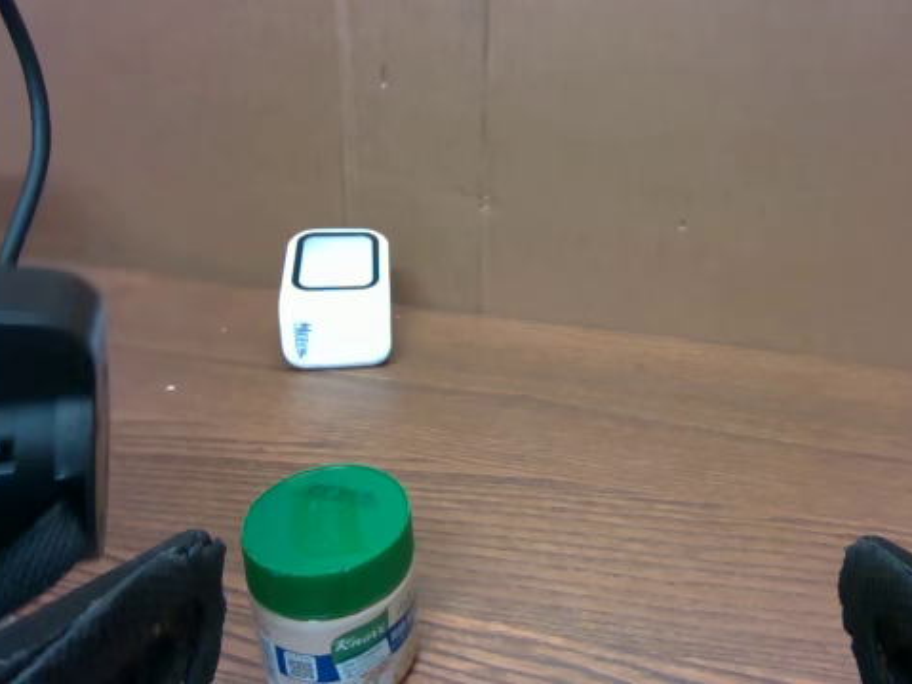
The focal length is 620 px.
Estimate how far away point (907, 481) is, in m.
0.437
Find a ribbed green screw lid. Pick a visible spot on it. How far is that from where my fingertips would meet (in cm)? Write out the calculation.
Where the fingertips would meet: pixel (545, 565), depth ≈ 9.5 cm
Ribbed green screw lid: pixel (330, 521), depth ≈ 24.7 cm
Forward = object depth - fingertip depth = 24.7 - 9.5 = 15.2 cm
Right of the fingertips ≈ -8.6 cm
Down from the fingertips ≈ 3.8 cm
Distance = √(forward² + right² + down²) = √(15.2² + (-8.6)² + 3.8²) = 17.9 cm
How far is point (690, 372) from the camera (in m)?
0.568
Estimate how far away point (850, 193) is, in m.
0.547
